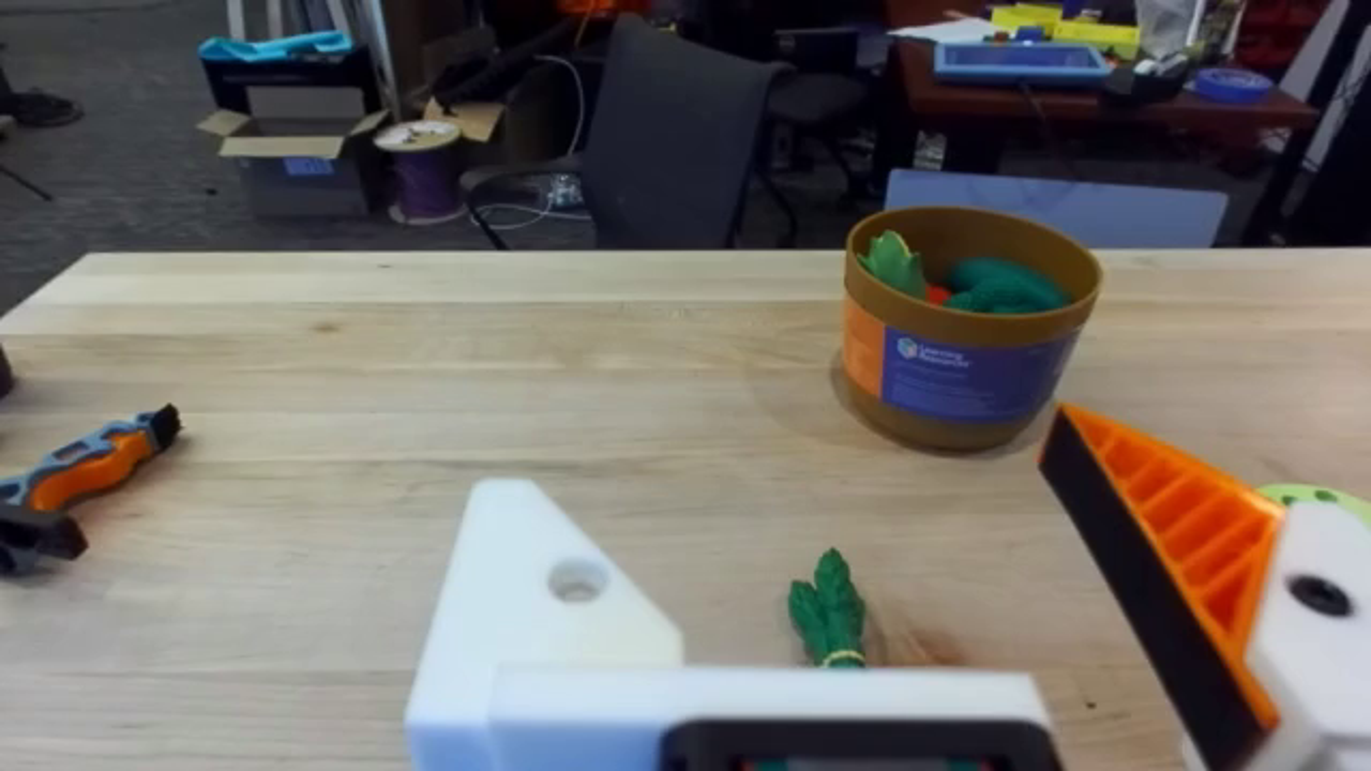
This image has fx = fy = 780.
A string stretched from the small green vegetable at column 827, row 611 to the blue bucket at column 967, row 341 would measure 6.2 inches.
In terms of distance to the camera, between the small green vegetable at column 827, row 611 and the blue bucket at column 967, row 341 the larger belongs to the blue bucket.
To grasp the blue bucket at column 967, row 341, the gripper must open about 4.7 inches.
